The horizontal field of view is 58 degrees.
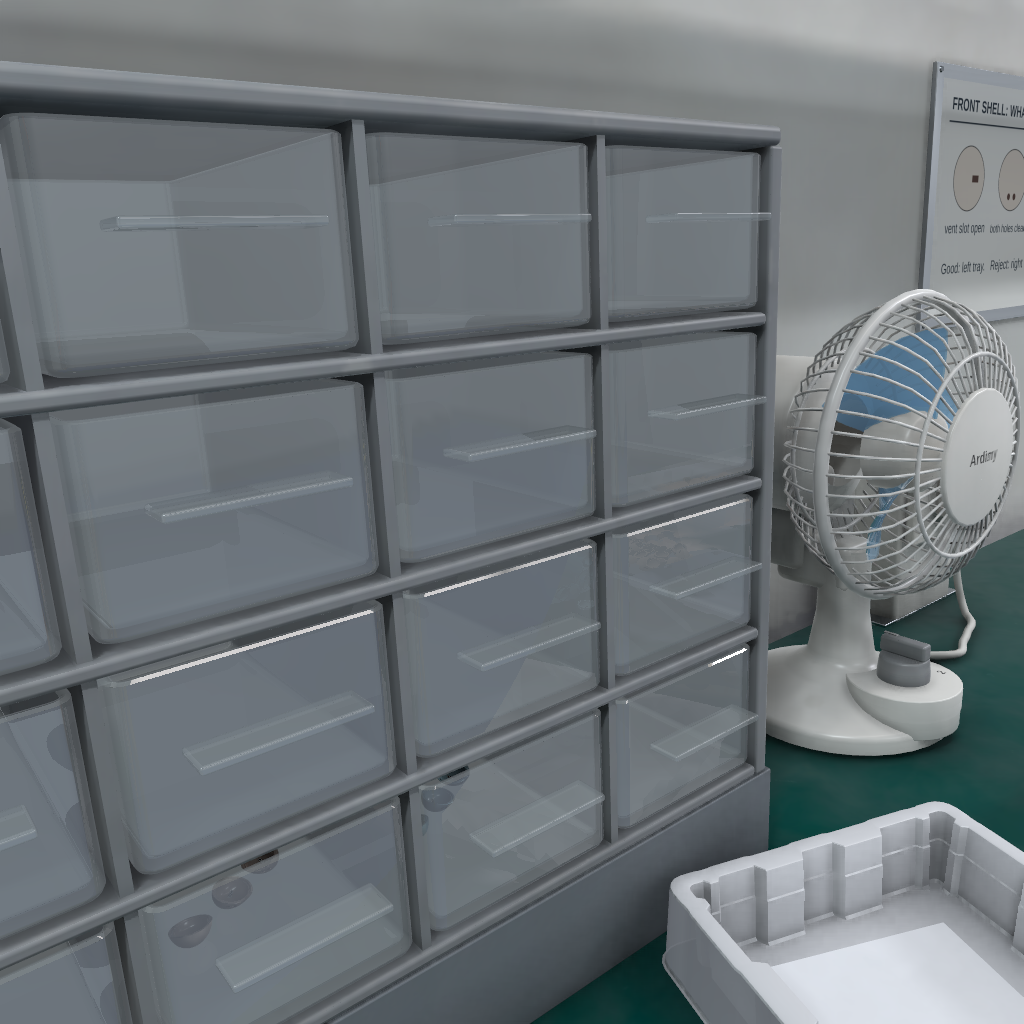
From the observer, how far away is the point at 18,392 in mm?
225

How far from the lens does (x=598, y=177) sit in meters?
0.326

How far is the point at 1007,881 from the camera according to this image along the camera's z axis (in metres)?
0.411

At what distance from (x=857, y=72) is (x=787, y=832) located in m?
0.600

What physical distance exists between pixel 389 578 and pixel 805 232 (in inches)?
22.60

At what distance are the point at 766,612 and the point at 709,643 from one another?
1.45 inches

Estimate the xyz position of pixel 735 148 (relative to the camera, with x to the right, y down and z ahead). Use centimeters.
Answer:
(9.4, -15.2, 38.3)

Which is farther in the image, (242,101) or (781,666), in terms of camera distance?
(781,666)

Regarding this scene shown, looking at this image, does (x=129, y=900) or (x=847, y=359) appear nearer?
(x=129, y=900)

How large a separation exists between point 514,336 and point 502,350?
0.018 meters

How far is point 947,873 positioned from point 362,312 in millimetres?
381

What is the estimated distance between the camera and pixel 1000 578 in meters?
0.858

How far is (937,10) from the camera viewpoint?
0.798m

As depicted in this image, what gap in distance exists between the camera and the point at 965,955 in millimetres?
401

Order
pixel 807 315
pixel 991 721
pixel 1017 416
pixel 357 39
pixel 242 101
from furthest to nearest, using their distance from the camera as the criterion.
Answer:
1. pixel 807 315
2. pixel 991 721
3. pixel 1017 416
4. pixel 357 39
5. pixel 242 101

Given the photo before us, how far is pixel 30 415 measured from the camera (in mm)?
228

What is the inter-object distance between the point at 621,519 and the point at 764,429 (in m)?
0.093

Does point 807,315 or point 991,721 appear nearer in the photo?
point 991,721

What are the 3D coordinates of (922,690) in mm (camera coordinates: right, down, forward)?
(256, 111, 571)

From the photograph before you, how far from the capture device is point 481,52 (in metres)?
0.525

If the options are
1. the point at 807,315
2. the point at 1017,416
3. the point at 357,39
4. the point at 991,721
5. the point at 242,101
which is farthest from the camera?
the point at 807,315

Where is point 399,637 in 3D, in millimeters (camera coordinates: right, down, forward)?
(-38, 42, 308)

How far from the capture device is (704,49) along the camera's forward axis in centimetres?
63.3
